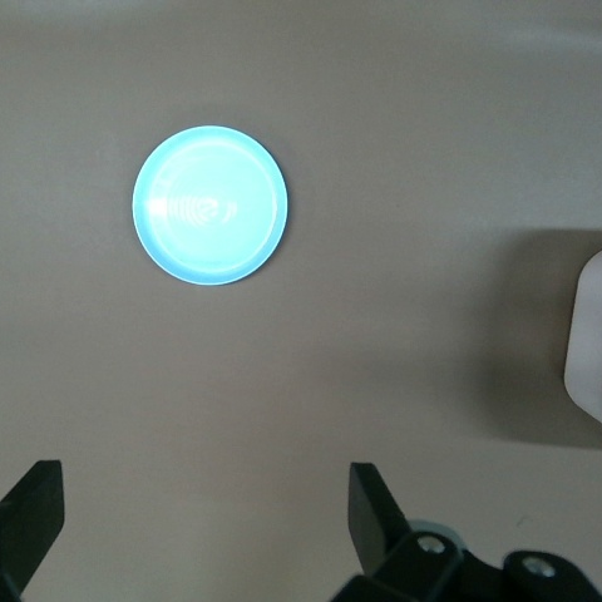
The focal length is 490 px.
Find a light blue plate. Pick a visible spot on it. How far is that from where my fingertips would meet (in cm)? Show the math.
Where the fingertips would meet: at (205, 490), depth ~ 16.4 cm
Light blue plate: at (211, 195), depth ~ 58.4 cm
Ahead = object depth - fingertip depth = 58.4 - 16.4 = 42.0 cm
Right of the fingertips ~ -1.9 cm
Down from the fingertips ~ -19.6 cm
Straight-line distance = sqrt(ahead**2 + right**2 + down**2) = sqrt(42.0**2 + (-1.9)**2 + (-19.6)**2) = 46.4 cm
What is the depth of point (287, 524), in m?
0.64
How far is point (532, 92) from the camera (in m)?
0.54
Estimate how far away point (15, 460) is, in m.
0.67
